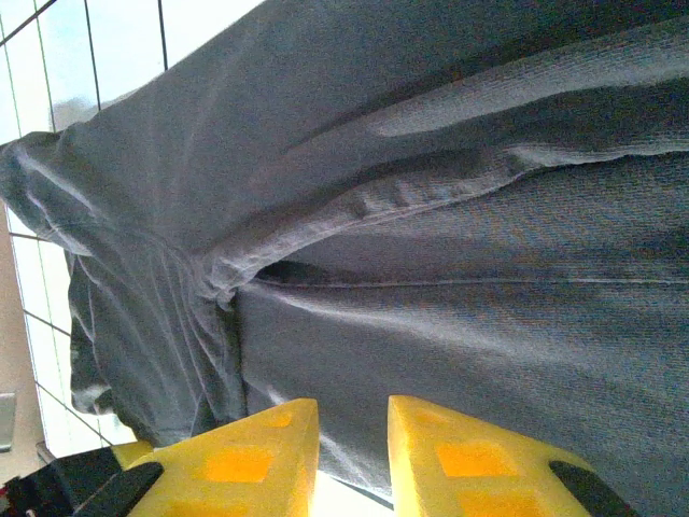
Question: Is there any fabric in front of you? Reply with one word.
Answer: Yes

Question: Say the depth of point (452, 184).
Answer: 5.4 inches.

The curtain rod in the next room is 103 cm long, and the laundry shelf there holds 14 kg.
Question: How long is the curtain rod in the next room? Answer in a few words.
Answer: 103 cm

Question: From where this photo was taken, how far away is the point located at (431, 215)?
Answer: 6.0 inches.

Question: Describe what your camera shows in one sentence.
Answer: A crumpled dark grey piece of clothing lies on a white surface with black grid lines, with two yellow gripper fingers at the bottom of the view.

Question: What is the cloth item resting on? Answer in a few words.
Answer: A white surface with black lines

